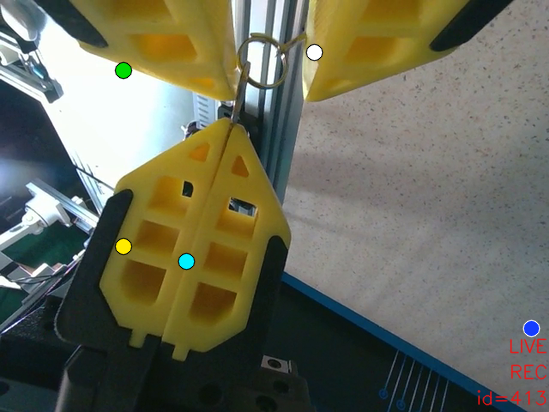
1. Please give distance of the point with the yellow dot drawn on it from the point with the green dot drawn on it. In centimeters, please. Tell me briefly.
About 56 centimeters apart.
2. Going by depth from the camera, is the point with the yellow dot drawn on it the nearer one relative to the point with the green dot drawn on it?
yes
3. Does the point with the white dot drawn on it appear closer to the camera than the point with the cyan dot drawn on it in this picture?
yes
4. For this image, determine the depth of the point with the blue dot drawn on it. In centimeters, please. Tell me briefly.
About 47 centimeters.
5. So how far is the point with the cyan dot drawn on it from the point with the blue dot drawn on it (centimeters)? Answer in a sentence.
I get 56 centimeters.
